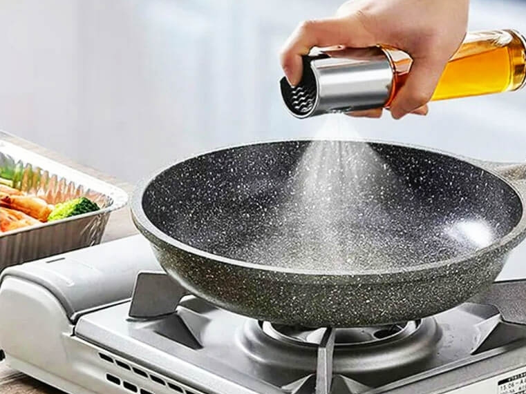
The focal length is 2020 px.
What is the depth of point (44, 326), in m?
1.386
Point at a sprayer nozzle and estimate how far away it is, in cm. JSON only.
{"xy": [340, 83], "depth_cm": 135.2}
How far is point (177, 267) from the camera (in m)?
1.277
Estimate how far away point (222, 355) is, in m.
1.319
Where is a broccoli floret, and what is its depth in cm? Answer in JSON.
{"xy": [72, 208], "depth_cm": 154.5}
